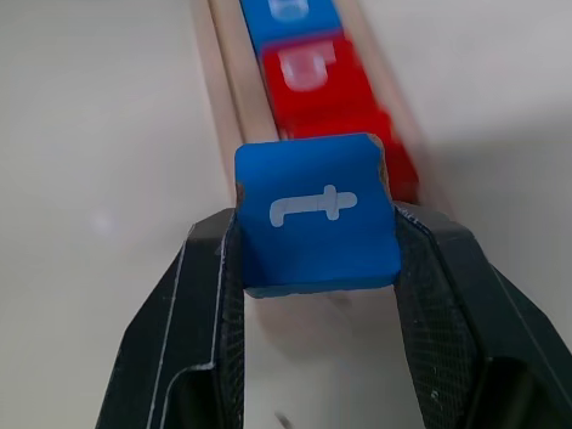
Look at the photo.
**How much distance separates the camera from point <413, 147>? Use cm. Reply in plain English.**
Its depth is about 15.1 centimetres.

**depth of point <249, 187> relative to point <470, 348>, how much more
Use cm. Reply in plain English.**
Just about 3.9 centimetres.

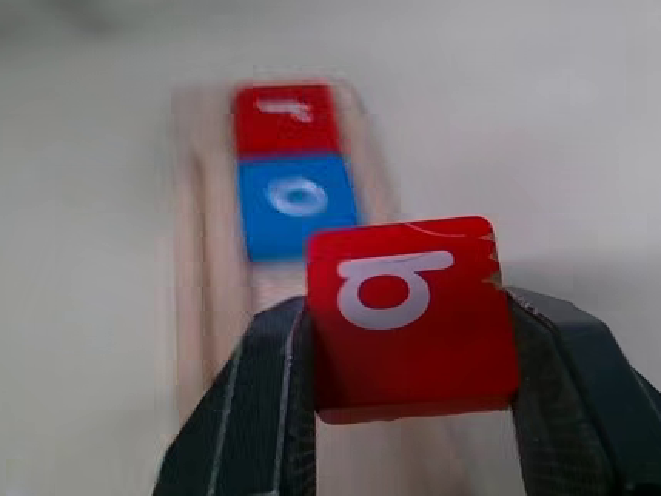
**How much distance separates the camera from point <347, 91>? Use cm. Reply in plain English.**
Its depth is about 21.1 centimetres.

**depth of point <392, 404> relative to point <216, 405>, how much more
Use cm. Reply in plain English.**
Just about 2.1 centimetres.

